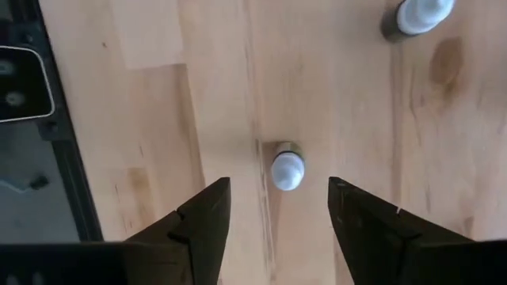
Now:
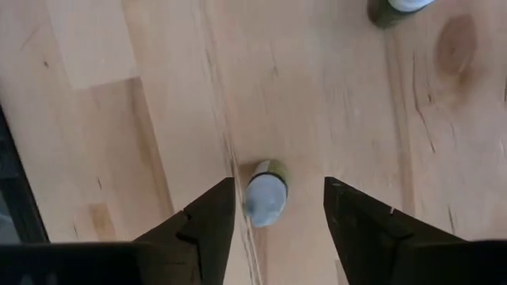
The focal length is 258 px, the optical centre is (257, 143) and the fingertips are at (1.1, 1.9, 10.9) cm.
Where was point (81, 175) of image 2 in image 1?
[126, 143]
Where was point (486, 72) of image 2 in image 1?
[467, 85]
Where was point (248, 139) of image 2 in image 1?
[273, 123]
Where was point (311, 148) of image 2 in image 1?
[324, 134]
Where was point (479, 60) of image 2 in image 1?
[463, 75]
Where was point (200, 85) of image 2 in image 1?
[237, 75]
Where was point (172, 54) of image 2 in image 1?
[215, 46]
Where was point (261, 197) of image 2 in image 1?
[283, 169]
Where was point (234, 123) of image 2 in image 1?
[263, 108]
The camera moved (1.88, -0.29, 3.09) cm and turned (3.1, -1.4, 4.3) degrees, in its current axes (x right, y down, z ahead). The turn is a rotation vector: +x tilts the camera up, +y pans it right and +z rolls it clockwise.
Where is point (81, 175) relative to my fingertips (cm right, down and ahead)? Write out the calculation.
In image 1: (126, 143)
Lens distortion: small
Corrected for the turn = (126, 143) rotated by (-3.1, 1.4, -4.3) degrees = (134, 166)
Shift in x = 134 - 81 = 53 px
Pixels from centre = 134 - 257 = -123 px
Depth = (focal length × move right - pixels from centre × move ahead) / shift = (258 × 1.88 - (-123) × 3.09) / 53 = (485.04 - (-380.07)) / 53 = 865.11 / 53 = 16.3 cm
Right of the camera ≈ -11.3 cm
Down from the camera ≈ 2.1 cm
From the fingertips = (right, down, depth) - fingertips = (-11.3, 2.1, 16.3) - (1.1, 1.9, 10.9) = (-12.4, 0.2, 5.4) cm
If I closed now, would that point be between the fingertips? no
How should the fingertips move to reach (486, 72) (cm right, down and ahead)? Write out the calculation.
In image 1: (467, 85)
Lens distortion: small, but the shift is too small to rely on once the turn is undone
Depth by eye ≈ 11.8 cm
Right of the camera = (x - centre x) × depth / focal length = (486 - 257) × 11.8 / 258 = 10.5 cm
Down from the camera = (y - centre y) × depth / focal length = (72 - 143) × 11.8 / 258 = -3.2 cm
From the fingertips = (right, down, depth) - fingertips = (10.5, -3.2, 11.8) - (1.1, 1.9, 10.9) = (9.4, -5.1, 0.9) cm
If I closed now, would that point be between the fingertips? no
